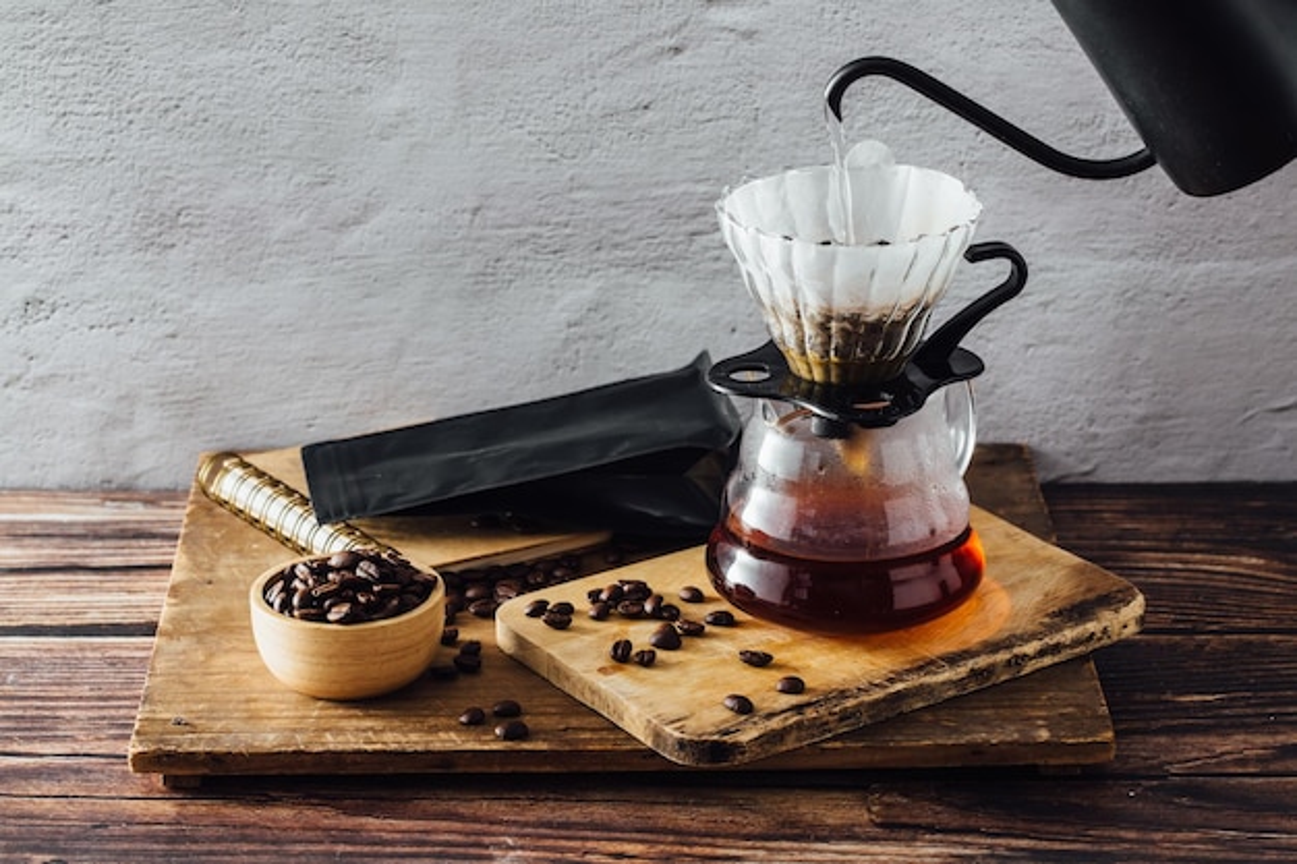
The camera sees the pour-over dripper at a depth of 1.29 m.
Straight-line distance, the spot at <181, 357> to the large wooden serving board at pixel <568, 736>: 0.45 m.
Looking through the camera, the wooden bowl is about 1.31 m away.
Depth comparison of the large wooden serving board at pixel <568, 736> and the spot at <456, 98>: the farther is the spot at <456, 98>.
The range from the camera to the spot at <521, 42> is 1.56 m.
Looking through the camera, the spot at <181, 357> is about 1.64 m away.
